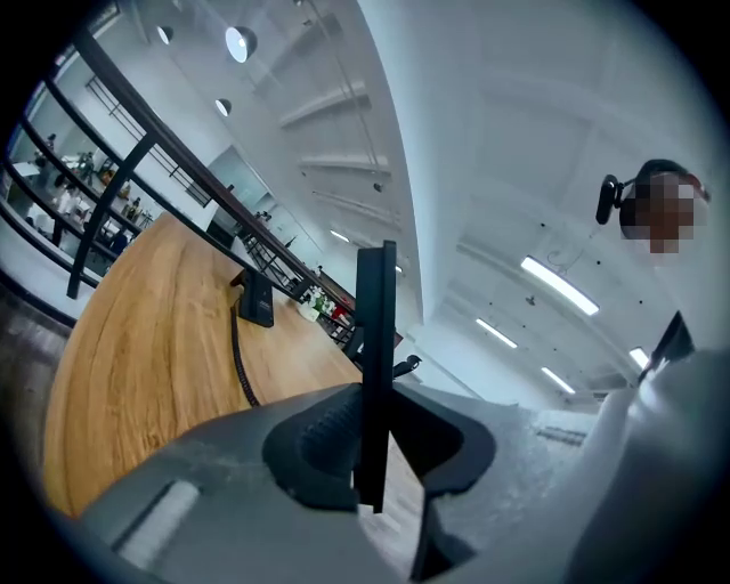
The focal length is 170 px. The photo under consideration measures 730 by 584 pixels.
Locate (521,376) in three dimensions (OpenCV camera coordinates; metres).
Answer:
(4.552, 2.430, 3.840)

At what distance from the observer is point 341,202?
543.2 centimetres

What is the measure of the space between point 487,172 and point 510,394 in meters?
5.576

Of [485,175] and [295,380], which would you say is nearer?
[295,380]

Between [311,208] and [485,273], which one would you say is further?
[311,208]

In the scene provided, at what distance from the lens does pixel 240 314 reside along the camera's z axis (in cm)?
41.4

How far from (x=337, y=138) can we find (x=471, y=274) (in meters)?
4.658

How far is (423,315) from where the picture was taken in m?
4.508

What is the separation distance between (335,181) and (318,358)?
572.0 cm

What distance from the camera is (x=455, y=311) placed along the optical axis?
5.233 meters

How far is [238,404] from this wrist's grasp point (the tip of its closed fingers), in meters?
0.261

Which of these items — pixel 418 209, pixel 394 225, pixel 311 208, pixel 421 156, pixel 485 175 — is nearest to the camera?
pixel 421 156

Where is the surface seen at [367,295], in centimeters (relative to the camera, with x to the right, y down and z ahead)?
(-0.1, 0.0, 10.3)

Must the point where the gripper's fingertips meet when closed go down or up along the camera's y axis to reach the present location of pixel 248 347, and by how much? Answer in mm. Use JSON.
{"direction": "down", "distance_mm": 69}

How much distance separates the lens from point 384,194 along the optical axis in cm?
382.3

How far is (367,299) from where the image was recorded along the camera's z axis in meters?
0.103

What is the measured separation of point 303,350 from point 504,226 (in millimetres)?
3361

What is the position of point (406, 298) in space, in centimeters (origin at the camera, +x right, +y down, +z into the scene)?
(129.3, 9.4, 581.0)

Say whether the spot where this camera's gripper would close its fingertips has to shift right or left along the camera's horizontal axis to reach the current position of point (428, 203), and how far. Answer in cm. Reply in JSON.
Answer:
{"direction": "right", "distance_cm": 67.9}

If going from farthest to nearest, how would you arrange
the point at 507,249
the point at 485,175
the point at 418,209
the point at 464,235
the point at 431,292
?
the point at 431,292
the point at 464,235
the point at 507,249
the point at 485,175
the point at 418,209

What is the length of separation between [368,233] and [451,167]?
14.004 ft

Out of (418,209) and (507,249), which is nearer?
(418,209)

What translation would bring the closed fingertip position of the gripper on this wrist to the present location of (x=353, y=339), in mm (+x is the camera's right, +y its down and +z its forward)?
(-174, 406, 1656)

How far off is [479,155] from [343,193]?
167.33 inches

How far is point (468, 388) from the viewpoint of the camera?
4.230 metres

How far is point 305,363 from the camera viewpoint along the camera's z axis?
52.2cm

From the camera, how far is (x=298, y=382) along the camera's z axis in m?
0.397
